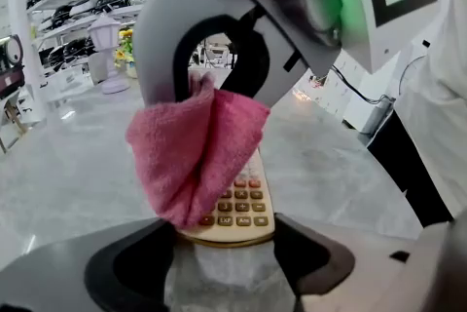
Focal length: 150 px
Measured from the camera, the cloth at column 191, row 147 is 8.5 cm away.
Measured from the camera, the calculator is 9.3 cm away.
The real-world width of the cloth at column 191, row 147 is close to 6.6 cm.
Measured point to point, the cloth at column 191, row 147 and the calculator at column 240, row 218 are 5.8 cm apart.
